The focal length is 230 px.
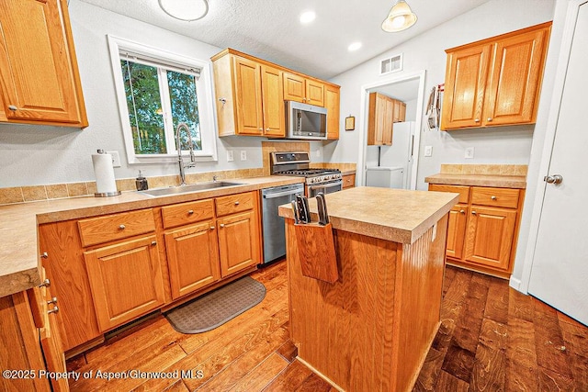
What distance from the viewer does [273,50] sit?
2.75 m

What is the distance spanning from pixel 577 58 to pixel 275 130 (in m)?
2.44

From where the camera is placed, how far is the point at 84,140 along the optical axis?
179 cm

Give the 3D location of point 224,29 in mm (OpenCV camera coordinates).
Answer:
(-656, -1573, 2223)

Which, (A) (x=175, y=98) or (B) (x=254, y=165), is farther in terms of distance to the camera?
(B) (x=254, y=165)

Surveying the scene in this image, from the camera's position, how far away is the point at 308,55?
9.76 feet

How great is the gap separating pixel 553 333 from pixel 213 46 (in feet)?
11.9

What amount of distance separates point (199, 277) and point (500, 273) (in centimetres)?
269

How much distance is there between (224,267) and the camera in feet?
6.73

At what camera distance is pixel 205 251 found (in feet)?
6.25

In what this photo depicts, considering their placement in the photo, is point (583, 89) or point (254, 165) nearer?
point (583, 89)

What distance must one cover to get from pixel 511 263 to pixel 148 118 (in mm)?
3522

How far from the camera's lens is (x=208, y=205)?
74.3 inches

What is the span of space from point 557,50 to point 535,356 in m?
2.06

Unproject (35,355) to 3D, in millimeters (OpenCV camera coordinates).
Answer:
(-667, 412, 606)

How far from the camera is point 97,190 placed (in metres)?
1.67

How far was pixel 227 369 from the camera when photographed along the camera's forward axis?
1318 mm

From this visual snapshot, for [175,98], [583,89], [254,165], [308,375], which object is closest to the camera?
[308,375]

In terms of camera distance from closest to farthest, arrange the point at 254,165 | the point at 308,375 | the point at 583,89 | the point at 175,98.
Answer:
the point at 308,375 < the point at 583,89 < the point at 175,98 < the point at 254,165

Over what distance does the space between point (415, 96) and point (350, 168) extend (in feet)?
8.89

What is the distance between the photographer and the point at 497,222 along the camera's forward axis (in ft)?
6.94

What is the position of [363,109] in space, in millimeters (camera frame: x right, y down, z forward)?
(1020, -1269, 3453)

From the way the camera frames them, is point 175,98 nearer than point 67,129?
No
